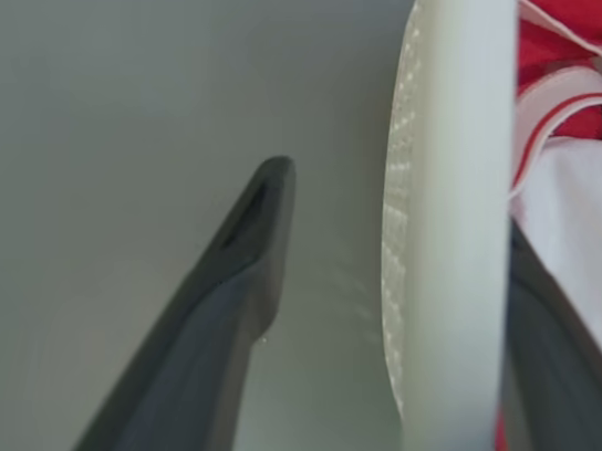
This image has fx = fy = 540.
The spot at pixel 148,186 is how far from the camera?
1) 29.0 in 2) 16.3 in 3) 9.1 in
3) 9.1 in
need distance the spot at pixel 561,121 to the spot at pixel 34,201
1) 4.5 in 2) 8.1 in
2) 8.1 in
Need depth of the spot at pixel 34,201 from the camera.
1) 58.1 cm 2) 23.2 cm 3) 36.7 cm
2) 23.2 cm
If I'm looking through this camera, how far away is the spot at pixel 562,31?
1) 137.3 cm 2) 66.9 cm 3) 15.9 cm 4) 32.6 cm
3) 15.9 cm
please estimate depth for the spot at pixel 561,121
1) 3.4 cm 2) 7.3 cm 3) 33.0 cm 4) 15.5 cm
4) 15.5 cm
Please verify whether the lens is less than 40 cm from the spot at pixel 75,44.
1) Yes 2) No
1) Yes
